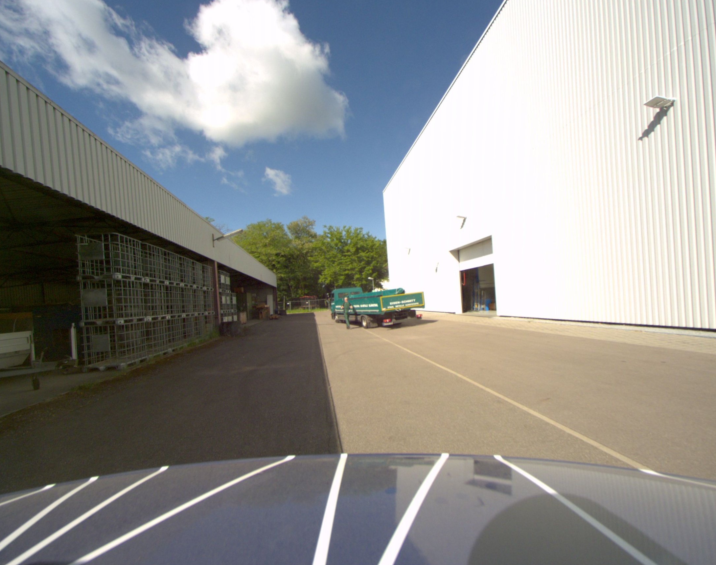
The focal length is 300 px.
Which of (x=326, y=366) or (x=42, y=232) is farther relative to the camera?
(x=42, y=232)

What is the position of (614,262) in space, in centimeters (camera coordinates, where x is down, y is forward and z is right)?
(-57, 990, 801)

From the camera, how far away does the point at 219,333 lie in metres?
14.6

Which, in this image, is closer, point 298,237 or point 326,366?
point 326,366

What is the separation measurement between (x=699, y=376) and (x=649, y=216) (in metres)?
5.63

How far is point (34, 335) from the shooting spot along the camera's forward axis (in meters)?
7.39

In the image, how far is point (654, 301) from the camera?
8.78 metres

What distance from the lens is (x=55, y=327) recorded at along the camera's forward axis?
7.45 meters

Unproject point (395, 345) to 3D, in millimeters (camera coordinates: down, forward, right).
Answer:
(2326, 10809, 1299)

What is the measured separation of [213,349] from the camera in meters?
11.3

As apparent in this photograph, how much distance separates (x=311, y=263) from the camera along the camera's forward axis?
62.3 m

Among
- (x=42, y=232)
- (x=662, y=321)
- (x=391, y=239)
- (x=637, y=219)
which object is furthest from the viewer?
(x=391, y=239)

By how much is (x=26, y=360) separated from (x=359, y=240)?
4896 cm

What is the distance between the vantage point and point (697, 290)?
7.83 metres

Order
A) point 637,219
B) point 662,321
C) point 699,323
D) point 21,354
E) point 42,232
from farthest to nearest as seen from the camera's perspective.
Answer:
point 42,232
point 637,219
point 662,321
point 699,323
point 21,354

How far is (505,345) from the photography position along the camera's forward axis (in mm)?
9019

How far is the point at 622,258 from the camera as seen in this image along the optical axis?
967cm

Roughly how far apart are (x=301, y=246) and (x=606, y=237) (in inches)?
2014

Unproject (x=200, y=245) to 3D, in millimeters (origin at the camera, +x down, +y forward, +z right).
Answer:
(-1606, 13091, -7033)

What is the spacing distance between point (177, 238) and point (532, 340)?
41.2 ft

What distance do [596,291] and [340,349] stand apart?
886 centimetres

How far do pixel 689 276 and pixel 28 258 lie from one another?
26155 millimetres
